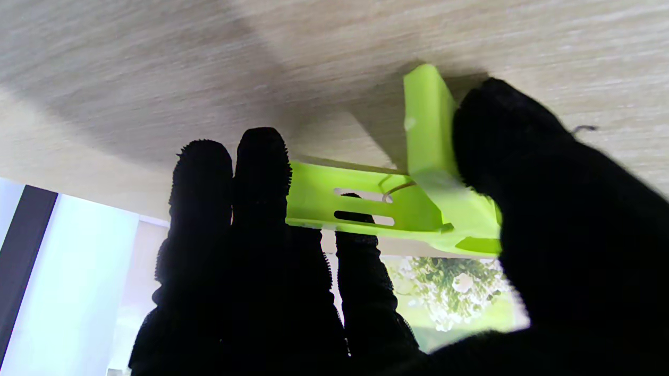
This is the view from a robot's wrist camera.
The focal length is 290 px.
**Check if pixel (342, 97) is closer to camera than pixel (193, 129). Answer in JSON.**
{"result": true}

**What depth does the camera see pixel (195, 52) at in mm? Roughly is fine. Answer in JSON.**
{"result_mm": 73}

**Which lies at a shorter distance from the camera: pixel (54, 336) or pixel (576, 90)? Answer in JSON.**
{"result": "pixel (576, 90)"}

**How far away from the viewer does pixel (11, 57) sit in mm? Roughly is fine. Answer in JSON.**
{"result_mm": 78}

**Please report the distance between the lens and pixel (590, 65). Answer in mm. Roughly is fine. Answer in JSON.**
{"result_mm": 69}

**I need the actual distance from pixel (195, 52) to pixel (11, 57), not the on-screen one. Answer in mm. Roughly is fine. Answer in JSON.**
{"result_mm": 57}

